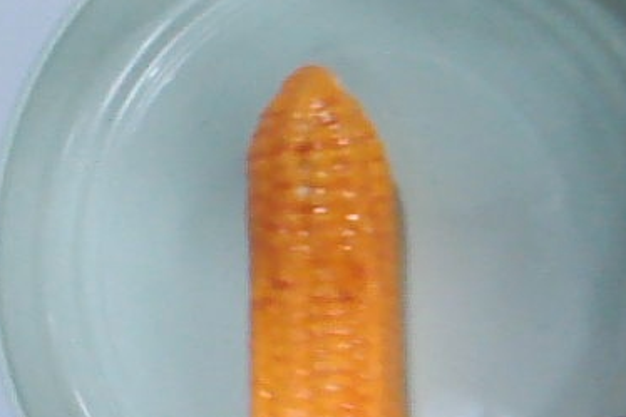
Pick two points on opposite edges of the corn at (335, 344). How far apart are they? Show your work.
Physical span: about 3.6 cm
Edges: (251, 349), (400, 341)
Apparent span = sqrt((400 - 251)^2 + (349 - 341)^2) = 149 px
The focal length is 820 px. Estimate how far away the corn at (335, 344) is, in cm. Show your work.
Distance from the camera = focal length * physical span / apparent span = 820 * 3.6 / 149 = 19.8 cm
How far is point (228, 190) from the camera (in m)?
0.235
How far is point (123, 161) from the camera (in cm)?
23.9
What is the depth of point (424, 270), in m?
0.226
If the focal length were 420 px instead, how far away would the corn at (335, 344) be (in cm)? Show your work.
Distance from the camera = focal length * physical span / apparent span = 420 * 3.6 / 149 = 10.1 cm
